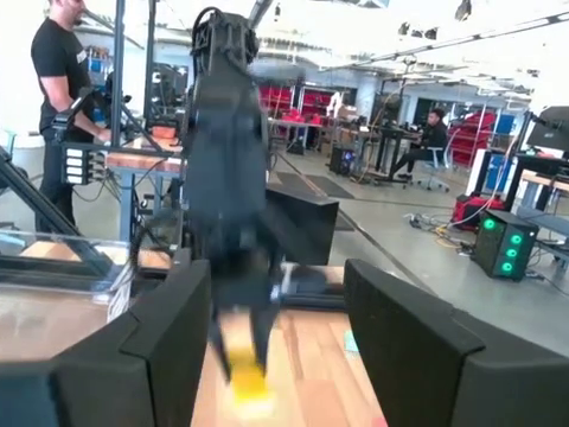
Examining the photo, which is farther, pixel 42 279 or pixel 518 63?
pixel 518 63

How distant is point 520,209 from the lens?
3601mm

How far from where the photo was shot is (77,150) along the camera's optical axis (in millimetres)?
1699

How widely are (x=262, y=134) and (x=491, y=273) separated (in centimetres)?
339.4

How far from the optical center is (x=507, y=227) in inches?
124.01

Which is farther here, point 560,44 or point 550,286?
point 560,44

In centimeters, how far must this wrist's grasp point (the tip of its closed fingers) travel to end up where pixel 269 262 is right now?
18.8

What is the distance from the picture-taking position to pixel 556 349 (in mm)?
2268

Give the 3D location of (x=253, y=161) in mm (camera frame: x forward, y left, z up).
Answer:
(280, 24, 38)

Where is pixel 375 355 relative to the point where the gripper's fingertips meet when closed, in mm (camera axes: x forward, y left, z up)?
(-19, -21, -15)

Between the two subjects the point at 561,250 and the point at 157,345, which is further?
the point at 561,250

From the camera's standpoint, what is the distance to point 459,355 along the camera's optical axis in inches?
2.47

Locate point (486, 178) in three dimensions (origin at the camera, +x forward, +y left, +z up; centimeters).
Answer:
(434.9, -216.1, 37.9)

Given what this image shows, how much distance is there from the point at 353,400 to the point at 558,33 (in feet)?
18.484

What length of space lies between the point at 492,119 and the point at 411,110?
3.264 feet

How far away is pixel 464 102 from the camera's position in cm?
518.0

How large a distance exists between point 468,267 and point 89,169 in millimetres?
2957

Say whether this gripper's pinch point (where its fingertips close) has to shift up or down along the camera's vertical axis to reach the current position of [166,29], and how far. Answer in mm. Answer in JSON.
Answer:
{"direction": "up", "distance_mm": 2059}

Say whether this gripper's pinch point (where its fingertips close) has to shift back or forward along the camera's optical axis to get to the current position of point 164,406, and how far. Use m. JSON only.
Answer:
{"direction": "back", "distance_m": 0.046}

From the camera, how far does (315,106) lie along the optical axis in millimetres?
5154

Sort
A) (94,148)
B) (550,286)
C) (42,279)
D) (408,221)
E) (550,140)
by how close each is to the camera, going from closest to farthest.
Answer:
1. (42,279)
2. (94,148)
3. (550,286)
4. (550,140)
5. (408,221)

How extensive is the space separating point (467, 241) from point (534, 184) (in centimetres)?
73.3

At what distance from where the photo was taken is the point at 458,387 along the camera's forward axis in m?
0.063

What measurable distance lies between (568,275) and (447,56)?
114.46 inches

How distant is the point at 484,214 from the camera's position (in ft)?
11.688

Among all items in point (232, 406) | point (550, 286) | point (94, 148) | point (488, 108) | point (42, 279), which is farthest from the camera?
point (488, 108)

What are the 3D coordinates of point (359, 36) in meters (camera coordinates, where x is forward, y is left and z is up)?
(4.816, -0.915, 2.188)
